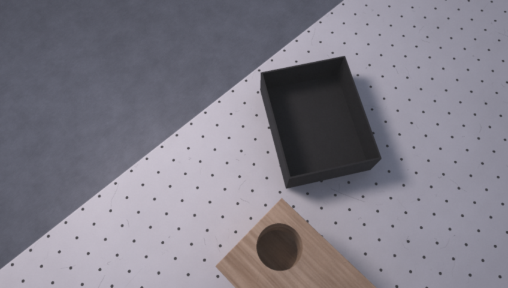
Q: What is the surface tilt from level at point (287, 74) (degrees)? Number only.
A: 90
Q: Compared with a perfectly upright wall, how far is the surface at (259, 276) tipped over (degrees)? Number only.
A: 90
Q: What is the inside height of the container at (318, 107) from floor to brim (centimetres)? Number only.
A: 3.4
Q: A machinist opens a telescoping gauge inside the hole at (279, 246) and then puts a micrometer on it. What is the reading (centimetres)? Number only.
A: 3.4
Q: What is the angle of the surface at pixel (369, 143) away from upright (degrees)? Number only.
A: 0
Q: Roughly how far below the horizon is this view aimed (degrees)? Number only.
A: 70
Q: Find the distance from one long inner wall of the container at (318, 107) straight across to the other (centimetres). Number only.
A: 8.2
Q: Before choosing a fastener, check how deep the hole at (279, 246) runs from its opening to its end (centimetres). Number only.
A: 3.6
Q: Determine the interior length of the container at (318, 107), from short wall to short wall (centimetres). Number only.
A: 10.6
